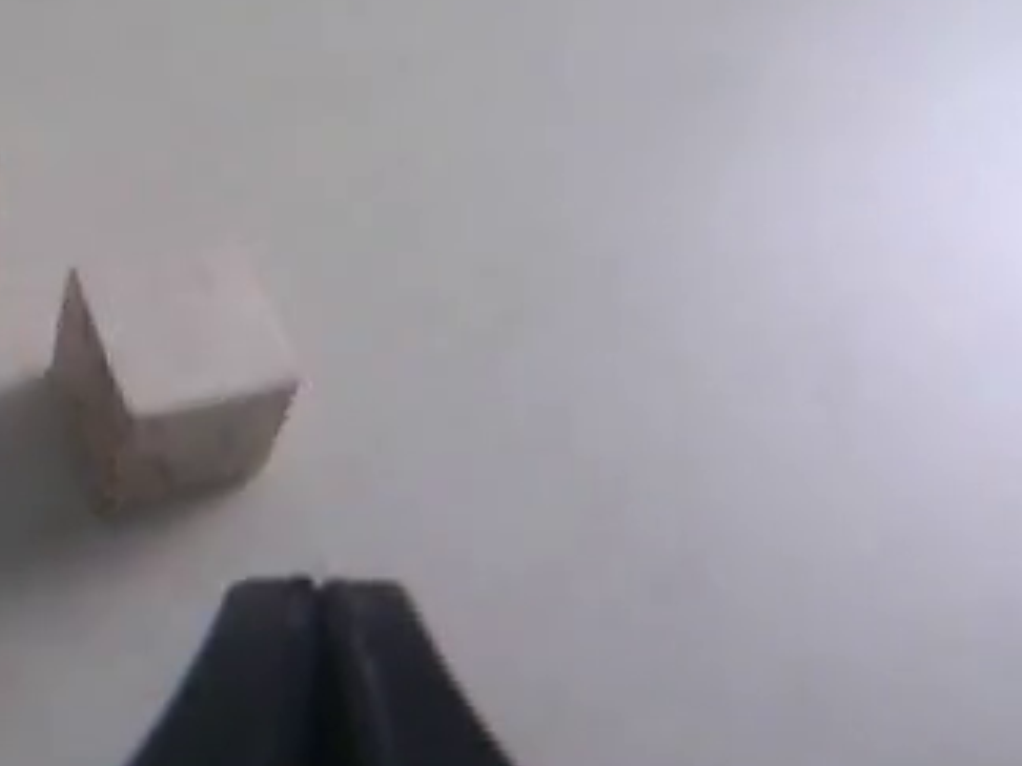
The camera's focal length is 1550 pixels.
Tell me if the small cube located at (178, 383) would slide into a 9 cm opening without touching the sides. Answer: yes
